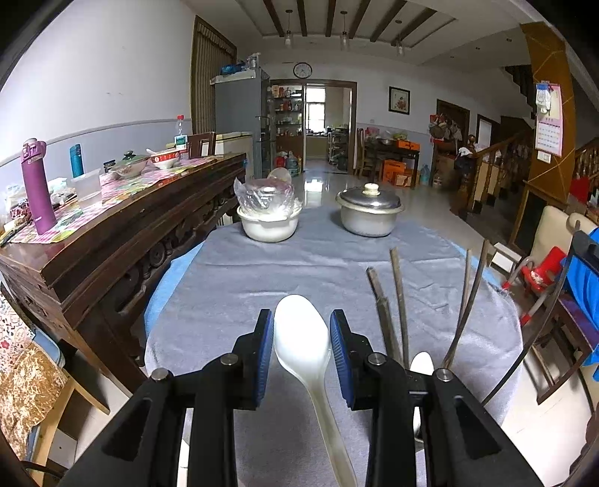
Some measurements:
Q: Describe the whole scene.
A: A two-jawed gripper is held over a table covered with a grey cloth, with a white spoon between its jaws and a bowl and a lidded pot further back. To the left is a carved dark wooden piece of furniture with bottles and dishes on top. Behind them is a large room with a tiled floor, a doorway, a staircase and dark beams on the ceiling.
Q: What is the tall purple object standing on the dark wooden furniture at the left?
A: It is a purple drink bottle with a carrying loop on its lid.
Q: Compared with the lidded metal pot at (369, 214), is the spot at (246, 279) closer to the camera? (Y/N)
A: Y.
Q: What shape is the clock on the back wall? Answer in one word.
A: Round
